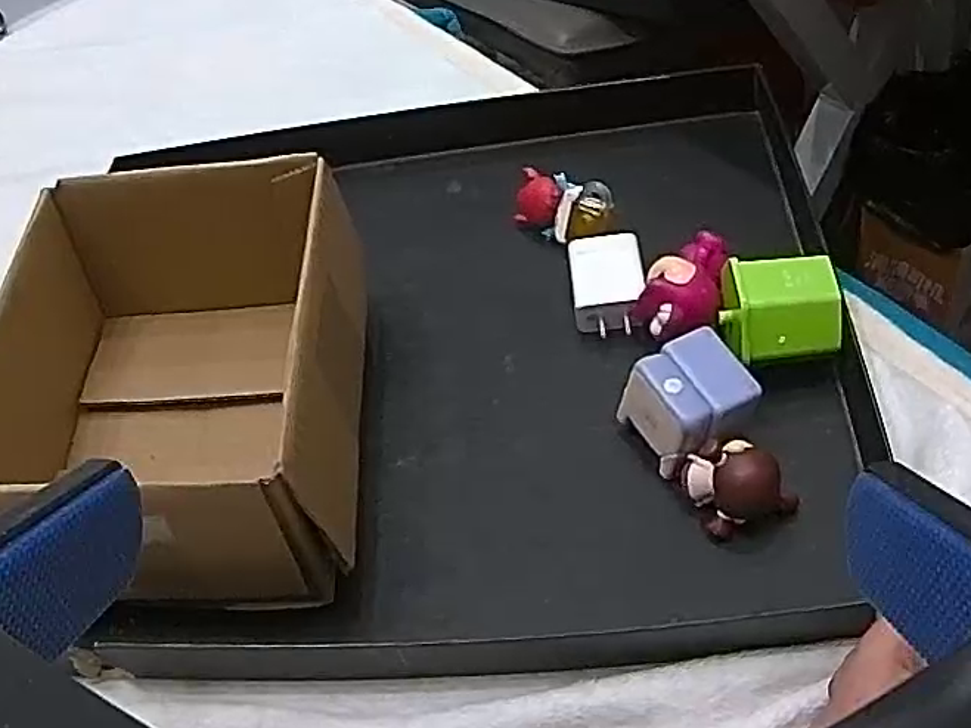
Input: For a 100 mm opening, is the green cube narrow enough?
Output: Yes
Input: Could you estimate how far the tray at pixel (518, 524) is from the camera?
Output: 469 mm
